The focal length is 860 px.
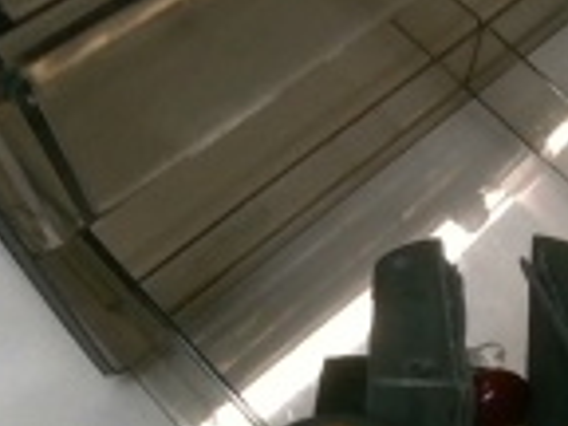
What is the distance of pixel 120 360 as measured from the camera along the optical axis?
0.131 meters

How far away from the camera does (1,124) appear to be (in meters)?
0.083

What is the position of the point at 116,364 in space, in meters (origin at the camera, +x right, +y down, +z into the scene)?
(-0.025, 0.023, 0.132)

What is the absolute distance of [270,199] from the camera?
0.133 m

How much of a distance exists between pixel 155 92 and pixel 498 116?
0.082 meters

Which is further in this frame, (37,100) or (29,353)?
(29,353)

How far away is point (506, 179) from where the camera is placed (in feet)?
0.498

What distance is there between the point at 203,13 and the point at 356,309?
0.063m

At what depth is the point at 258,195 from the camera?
13.0 cm

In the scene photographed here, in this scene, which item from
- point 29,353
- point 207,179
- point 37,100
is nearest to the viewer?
point 37,100

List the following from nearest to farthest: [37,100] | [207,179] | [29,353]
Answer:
[37,100] < [207,179] < [29,353]

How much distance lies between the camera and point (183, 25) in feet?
0.303

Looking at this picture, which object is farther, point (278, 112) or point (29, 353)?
point (29, 353)

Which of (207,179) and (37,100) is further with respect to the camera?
(207,179)

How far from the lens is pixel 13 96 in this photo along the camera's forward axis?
0.269 feet

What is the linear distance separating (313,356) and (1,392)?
0.048 metres

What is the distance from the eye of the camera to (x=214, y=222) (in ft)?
0.411

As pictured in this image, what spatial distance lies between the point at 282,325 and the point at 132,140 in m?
0.051

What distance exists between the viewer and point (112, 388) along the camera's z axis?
13.7 centimetres

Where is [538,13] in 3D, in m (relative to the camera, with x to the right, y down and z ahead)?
(0.048, -0.037, 0.158)

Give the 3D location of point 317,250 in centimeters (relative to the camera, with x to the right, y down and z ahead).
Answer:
(0.6, 0.6, 14.6)

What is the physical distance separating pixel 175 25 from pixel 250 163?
0.033 m

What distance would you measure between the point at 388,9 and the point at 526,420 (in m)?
0.060
